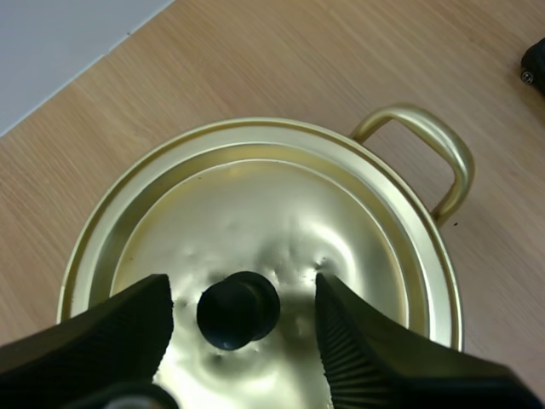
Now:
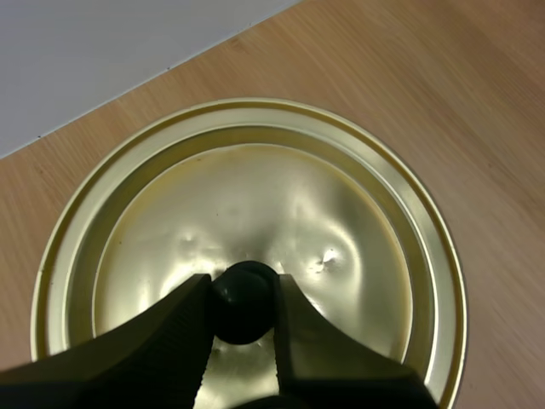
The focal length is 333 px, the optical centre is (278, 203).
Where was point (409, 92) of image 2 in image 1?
[438, 10]
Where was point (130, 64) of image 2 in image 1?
[81, 35]
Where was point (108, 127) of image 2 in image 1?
[68, 118]
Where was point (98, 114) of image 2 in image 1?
[54, 104]
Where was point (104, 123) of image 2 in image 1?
[63, 114]
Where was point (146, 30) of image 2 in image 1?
out of view
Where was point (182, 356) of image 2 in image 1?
on the gripper
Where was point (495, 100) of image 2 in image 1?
out of view
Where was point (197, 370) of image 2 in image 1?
on the gripper
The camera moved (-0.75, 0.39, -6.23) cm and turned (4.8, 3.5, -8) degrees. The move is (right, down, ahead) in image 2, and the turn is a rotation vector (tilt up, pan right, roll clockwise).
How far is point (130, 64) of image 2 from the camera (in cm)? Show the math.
Same point in image 1: (81, 35)
Lens distortion: small
Without the rotation = (81, 35) rotated by (-4.8, -3.5, 8) degrees = (85, 37)
Shift in x = 85 - 130 = -45 px
Pixels from centre = 85 - 278 = -193 px
Depth = (focal length * move right - pixels from centre * move ahead) / shift = (333 * (-0.75) - (-193) * (-6.23)) / (-45) = (-249.75 - 1202.39) / (-45) = -1452.14 / (-45) = 32.3 cm
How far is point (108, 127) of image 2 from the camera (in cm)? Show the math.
Same point in image 1: (68, 118)
Lens distortion: small
Without the rotation = (68, 118) rotated by (-4.8, -3.5, 8) degrees = (56, 114)
Shift in x = 56 - 108 = -52 px
Pixels from centre = 56 - 278 = -222 px
Depth = (focal length * move right - pixels from centre * move ahead) / shift = (333 * (-0.75) - (-222) * (-6.23)) / (-52) = (-249.75 - 1383.06) / (-52) = -1632.81 / (-52) = 31.4 cm
